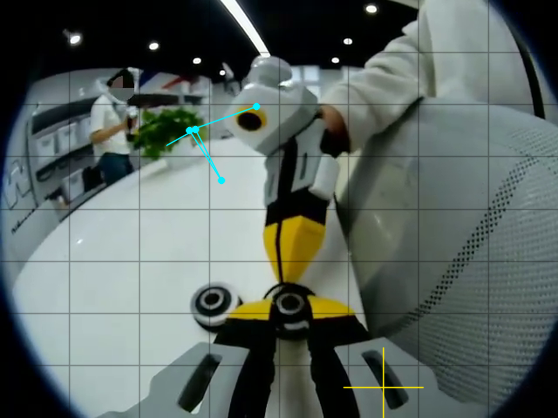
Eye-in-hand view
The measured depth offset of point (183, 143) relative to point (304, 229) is 0.56 m.
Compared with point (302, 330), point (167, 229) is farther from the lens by 0.15 m.
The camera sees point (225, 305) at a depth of 0.12 m.
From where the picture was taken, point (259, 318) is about 0.08 m away.
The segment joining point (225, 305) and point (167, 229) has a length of 0.21 m.
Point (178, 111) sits 0.61 m from the camera.
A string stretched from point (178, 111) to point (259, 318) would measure 0.85 m.
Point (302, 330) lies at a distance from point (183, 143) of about 0.84 m.
